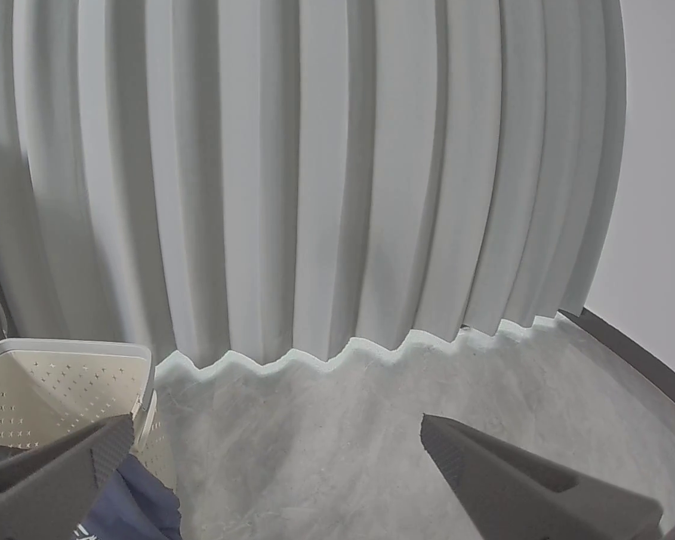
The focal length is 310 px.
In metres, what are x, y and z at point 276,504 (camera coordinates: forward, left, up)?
(0.550, 0.106, -0.492)

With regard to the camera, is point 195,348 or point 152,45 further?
point 195,348

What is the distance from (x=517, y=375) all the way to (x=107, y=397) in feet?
3.919

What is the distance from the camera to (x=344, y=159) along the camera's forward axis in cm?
76.0

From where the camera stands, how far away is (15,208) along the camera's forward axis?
1.903ft

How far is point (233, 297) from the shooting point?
88.7cm

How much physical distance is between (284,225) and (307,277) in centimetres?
17.2

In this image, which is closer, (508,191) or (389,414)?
(389,414)

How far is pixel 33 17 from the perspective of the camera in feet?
1.270

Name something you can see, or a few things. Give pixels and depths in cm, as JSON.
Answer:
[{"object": "navy garment", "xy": [131, 531], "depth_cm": 27.1}, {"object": "basket", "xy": [56, 388], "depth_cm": 44.7}]

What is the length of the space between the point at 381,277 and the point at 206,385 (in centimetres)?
63.1

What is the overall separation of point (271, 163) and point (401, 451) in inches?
30.86

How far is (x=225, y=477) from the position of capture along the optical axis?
1.924 feet

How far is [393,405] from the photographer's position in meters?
0.861

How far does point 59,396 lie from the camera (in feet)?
1.491

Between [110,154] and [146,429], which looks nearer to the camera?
[146,429]

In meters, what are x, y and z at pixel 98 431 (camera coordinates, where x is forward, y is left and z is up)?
(0.071, 0.071, -0.052)

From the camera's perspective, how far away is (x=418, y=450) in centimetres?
72.4
